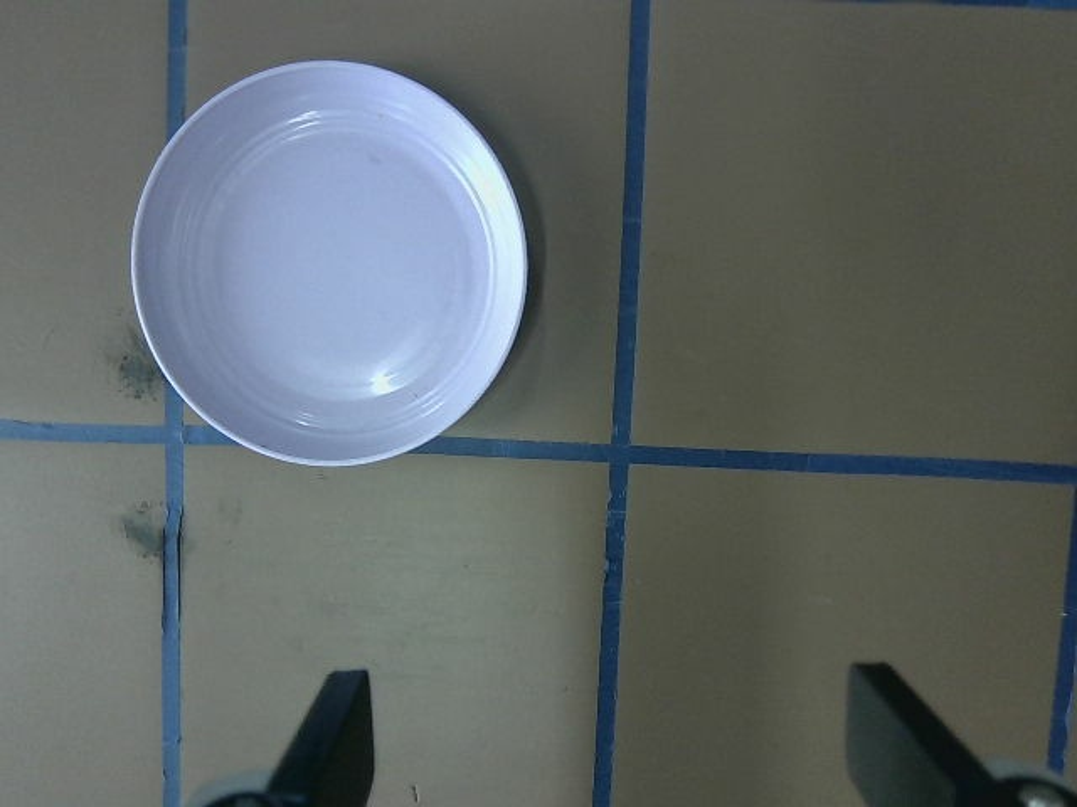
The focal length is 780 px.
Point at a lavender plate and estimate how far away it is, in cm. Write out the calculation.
Location: (328, 259)
Edges: (328, 61), (328, 464)
Apparent size = 464 - 61 = 403 px
Actual size: about 20.0 cm
Distance = focal length * actual size / apparent size = 780 * 20.0 / 403 = 38.7 cm
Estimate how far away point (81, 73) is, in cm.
41.1
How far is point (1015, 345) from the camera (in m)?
0.400
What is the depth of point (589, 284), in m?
0.407
